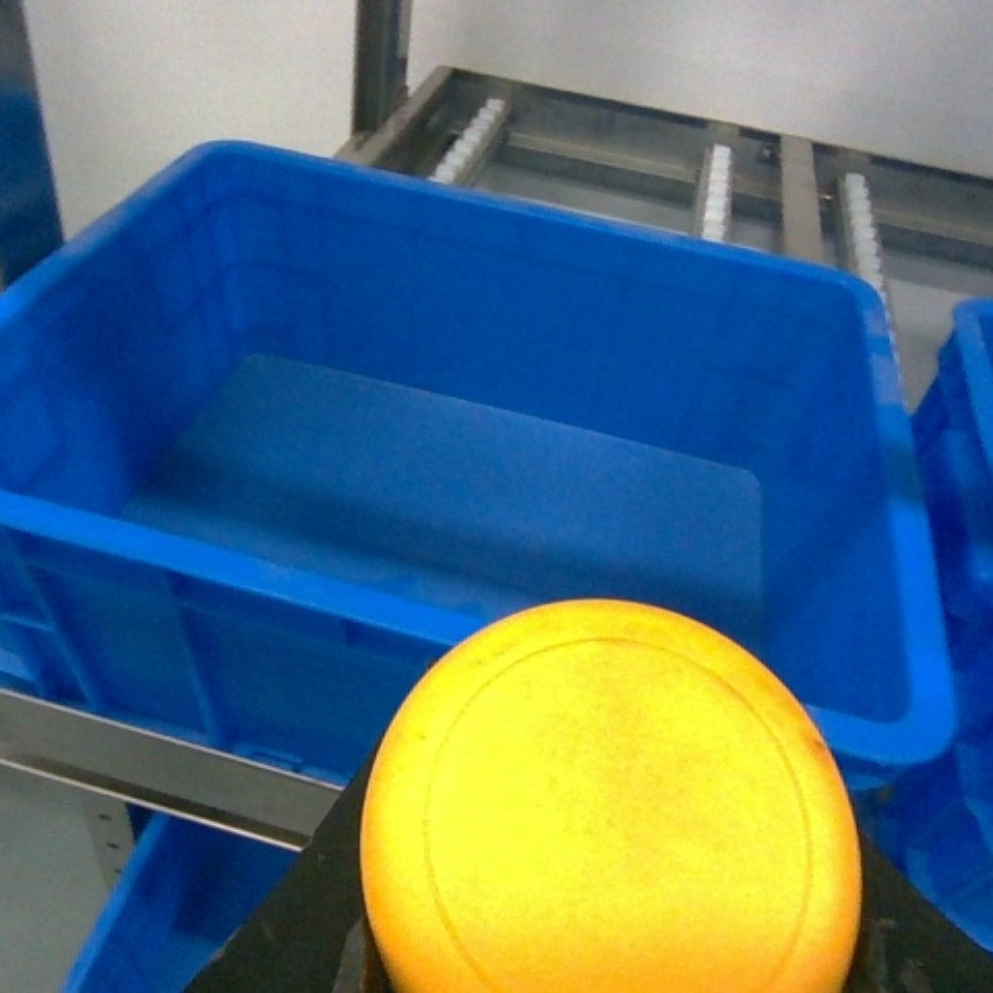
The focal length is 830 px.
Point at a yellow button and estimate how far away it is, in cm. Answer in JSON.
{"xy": [609, 807], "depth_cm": 6.6}
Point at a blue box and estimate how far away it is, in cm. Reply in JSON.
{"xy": [315, 414], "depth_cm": 58.2}
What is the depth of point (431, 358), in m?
0.59
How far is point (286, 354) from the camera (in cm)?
61.5
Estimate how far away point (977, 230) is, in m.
1.02
